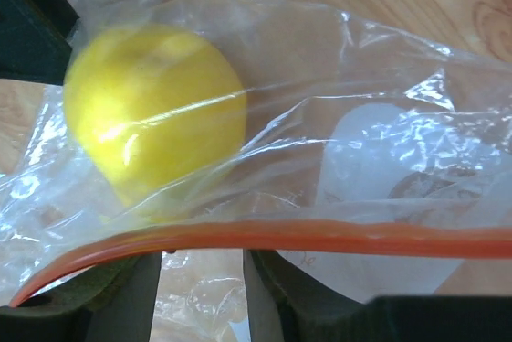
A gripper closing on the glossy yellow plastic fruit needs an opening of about 7.0 centimeters.
